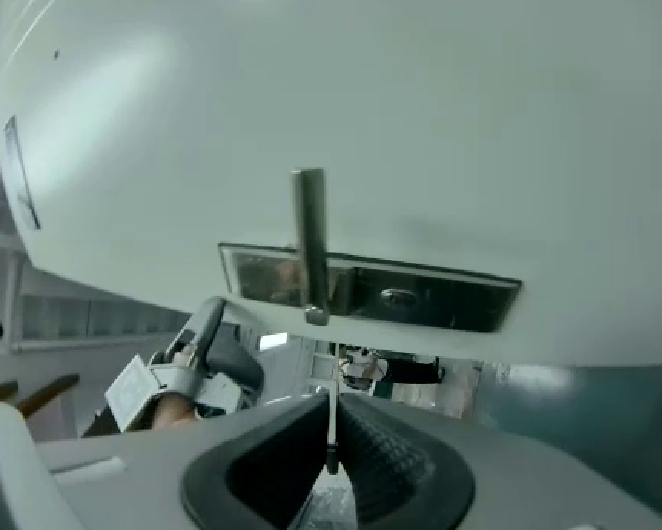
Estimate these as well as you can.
What distance is pixel <487, 117> from the camera at?
=> Maybe 5.8 in.
Of the lock plate at <453, 300> and pixel <447, 183>, which lies nearer to the camera?
=> Pixel <447, 183> is nearer.
How far away does pixel <178, 366> sit from the point where this was shot?
=> It's roughly 7.7 in from the lens.
Tell me which of pixel <198, 257> and pixel <504, 217> sits nearer to the lens.
=> Pixel <504, 217> is nearer.
what depth is pixel <430, 206> at
=> Roughly 7.4 in.
